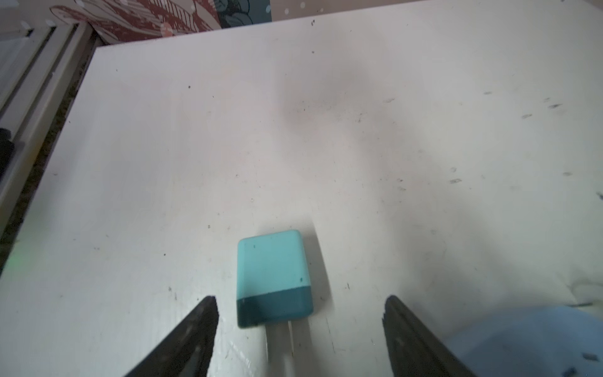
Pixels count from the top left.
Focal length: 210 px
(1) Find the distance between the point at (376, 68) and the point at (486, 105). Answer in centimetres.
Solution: About 11.9 cm.
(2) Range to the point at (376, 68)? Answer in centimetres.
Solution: About 24.8 cm.
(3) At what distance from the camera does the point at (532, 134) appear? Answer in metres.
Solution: About 0.197 m.
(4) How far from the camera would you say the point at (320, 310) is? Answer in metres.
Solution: About 0.131 m.
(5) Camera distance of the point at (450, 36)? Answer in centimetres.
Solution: About 27.7 cm.
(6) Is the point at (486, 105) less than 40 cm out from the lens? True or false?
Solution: True.
